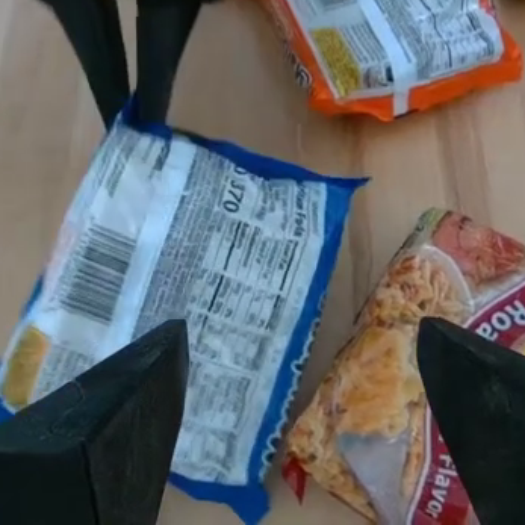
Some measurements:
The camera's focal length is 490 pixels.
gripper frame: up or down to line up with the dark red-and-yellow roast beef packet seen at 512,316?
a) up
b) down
b) down
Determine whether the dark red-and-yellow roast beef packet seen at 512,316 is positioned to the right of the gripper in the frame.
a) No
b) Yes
b) Yes
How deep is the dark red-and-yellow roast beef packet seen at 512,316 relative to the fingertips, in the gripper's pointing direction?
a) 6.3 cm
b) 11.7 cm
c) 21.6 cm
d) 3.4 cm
a) 6.3 cm
